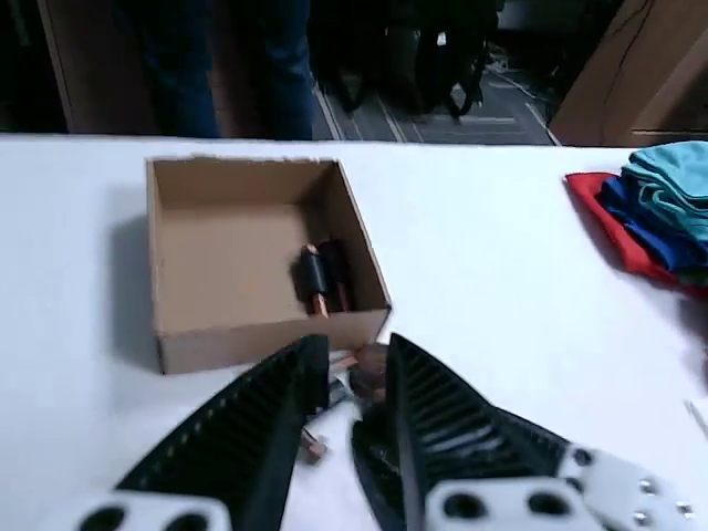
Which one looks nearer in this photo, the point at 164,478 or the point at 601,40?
the point at 164,478

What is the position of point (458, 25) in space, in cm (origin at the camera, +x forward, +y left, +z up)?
(170.5, -35.4, 81.1)

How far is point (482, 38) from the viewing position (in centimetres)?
177.3

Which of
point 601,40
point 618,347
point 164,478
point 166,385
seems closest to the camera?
point 164,478

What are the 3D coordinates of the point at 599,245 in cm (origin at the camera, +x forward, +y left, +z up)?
(51.9, -25.3, 2.0)

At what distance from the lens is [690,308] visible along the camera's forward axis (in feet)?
1.59

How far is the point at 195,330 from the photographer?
0.30 m

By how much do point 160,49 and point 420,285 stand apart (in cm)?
91.2

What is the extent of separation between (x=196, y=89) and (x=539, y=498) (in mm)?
1231

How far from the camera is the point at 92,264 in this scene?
37.8 cm

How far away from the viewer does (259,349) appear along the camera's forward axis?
340mm

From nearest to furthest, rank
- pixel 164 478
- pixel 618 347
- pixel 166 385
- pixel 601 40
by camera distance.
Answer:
pixel 164 478 → pixel 166 385 → pixel 618 347 → pixel 601 40

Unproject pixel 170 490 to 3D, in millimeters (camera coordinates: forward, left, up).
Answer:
(77, 28, -35)

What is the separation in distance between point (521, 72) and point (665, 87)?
0.85 metres

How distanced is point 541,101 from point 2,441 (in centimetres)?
235.2

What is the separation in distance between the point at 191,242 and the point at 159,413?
0.473ft

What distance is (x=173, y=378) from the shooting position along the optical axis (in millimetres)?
334

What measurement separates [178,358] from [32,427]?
9.0cm

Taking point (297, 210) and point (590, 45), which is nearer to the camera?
point (297, 210)

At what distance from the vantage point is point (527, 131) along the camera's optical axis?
2.05 meters

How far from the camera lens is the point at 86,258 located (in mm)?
380

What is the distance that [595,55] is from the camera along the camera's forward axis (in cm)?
184.8

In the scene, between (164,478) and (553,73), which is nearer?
(164,478)
